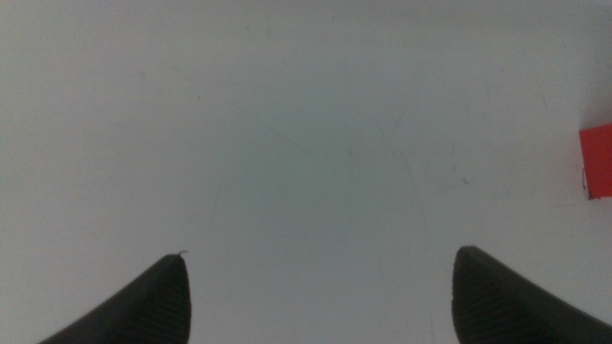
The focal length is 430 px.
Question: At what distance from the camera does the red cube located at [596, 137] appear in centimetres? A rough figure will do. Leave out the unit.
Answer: 32

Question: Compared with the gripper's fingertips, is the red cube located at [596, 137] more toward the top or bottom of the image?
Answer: top

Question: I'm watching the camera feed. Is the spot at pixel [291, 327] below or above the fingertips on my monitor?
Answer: below

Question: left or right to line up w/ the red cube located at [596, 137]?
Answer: right

